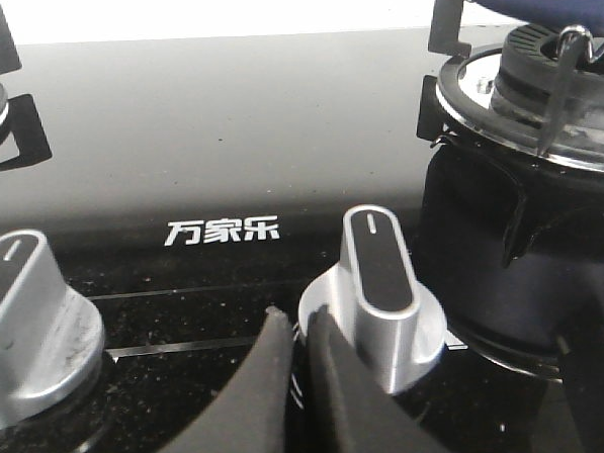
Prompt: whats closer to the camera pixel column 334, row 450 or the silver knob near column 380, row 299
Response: pixel column 334, row 450

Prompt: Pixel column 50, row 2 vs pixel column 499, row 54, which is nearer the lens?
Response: pixel column 499, row 54

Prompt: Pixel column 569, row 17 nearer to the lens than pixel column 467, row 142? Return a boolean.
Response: true

